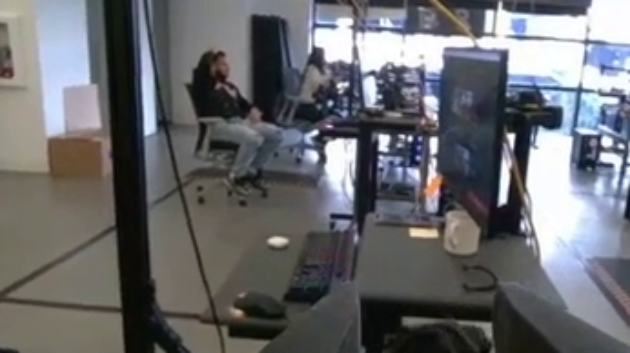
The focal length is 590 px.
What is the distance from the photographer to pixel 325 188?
18.591ft

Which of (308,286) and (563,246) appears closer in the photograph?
(308,286)

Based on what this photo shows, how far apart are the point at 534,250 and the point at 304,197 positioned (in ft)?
12.97

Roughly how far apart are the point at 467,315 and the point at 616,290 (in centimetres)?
307.0

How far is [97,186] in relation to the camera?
5.72m

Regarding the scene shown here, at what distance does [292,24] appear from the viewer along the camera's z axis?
629.0 cm

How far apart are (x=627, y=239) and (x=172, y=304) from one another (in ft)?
12.16

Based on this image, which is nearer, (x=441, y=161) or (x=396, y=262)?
(x=396, y=262)

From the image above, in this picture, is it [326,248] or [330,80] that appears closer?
[326,248]

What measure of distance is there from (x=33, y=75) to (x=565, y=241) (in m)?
4.96

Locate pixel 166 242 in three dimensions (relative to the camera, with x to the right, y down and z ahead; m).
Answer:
(-1.041, 0.480, 4.327)

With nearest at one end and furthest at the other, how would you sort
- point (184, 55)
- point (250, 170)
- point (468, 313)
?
point (468, 313), point (250, 170), point (184, 55)

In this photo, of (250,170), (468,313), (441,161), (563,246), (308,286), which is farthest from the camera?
(250,170)

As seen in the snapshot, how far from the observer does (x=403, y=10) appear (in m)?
6.01

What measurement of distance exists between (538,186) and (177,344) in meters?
5.87

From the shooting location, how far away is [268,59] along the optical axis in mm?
6174

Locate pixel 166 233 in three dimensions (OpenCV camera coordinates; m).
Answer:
(-1.081, 0.431, 4.496)

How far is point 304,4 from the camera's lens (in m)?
6.25

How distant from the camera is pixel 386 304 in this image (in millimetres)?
1214

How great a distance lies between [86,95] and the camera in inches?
247.41

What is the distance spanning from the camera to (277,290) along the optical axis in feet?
4.62

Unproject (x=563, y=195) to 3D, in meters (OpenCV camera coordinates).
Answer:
(2.594, 0.199, 5.922)

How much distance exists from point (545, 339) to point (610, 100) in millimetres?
6520
